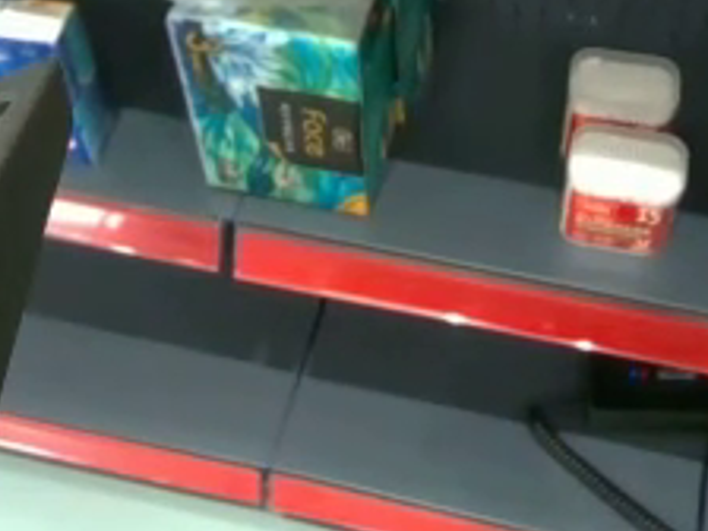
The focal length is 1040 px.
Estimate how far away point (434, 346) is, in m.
1.095
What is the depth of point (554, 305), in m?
0.755
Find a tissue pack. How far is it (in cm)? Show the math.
Location: (279, 7)
Endpoints: (174, 59), (391, 83)
Size in pixels = √((391 - 174)² + (83 - 59)²) = 218 px
Real size ≈ 14.9 cm
Depth = focal length · real size / size in pixels = 1040 · 14.9 / 218 = 71.1 cm
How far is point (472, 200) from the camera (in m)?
0.802
